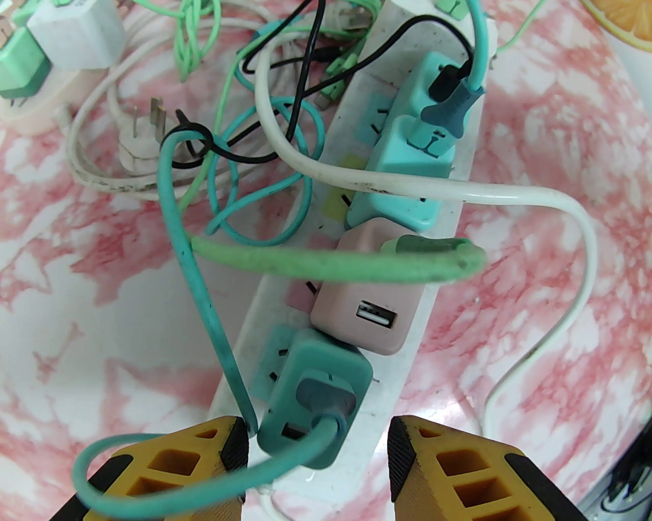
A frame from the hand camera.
- An instruction says 'move ___ from the white wall plug at (140,148) to reach the power strip at (390,374)' in the camera's view. Which word would make it wrong, left or right?
- left
- If this photo were printed on thin paper and held up to a light, would the white wall plug at (140,148) look to the left or right of the power strip at (390,374) when seen from the back?
- right
